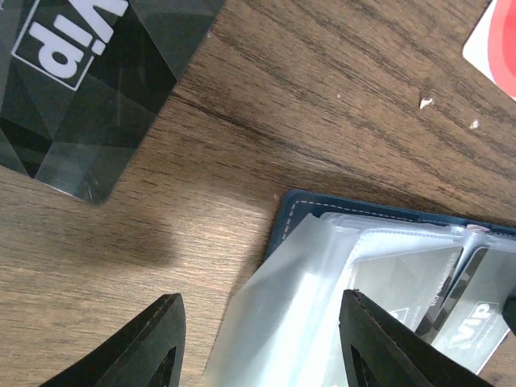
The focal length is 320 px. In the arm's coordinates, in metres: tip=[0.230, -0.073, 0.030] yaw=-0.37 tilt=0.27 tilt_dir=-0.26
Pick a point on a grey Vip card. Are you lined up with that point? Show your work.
Grey Vip card: at (470, 328)
Going straight down, the gripper lands at: (254, 287)
Offset right in the image: about 0.109 m
Offset up in the image: about -0.052 m
Image right, in the arm's axes = (cos(yaw), sin(yaw)) = (cos(-0.37), sin(-0.37)) = (0.932, -0.362)
Image up, in the arm's axes = (-sin(yaw), cos(yaw)) = (0.362, 0.932)
Move = offset right * image right + offset up * image up = 0.109 * (0.932, -0.362) + (-0.052) * (0.362, 0.932) = (0.083, -0.088) m
New position = tip + move = (0.230, -0.073) + (0.083, -0.088) = (0.313, -0.161) m
Length of the move = sqrt(0.083^2 + (-0.088)^2) = 0.121 m
Lined up (within 0.02 m)? 0.121 >= 0.02, so no
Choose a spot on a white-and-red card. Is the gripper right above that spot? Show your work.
White-and-red card: at (489, 48)
Going straight down, the gripper lands at: (254, 287)
Offset right in the image: about 0.089 m
Offset up in the image: about 0.072 m
Image right, in the arm's axes = (cos(yaw), sin(yaw)) = (cos(-0.37), sin(-0.37)) = (0.932, -0.362)
Image up, in the arm's axes = (-sin(yaw), cos(yaw)) = (0.362, 0.932)
Move = offset right * image right + offset up * image up = 0.089 * (0.932, -0.362) + 0.072 * (0.362, 0.932) = (0.109, 0.035) m
New position = tip + move = (0.230, -0.073) + (0.109, 0.035) = (0.339, -0.038) m
Length of the move = sqrt(0.109^2 + 0.035^2) = 0.114 m
Lined up (within 0.02 m)? 0.114 >= 0.02, so no
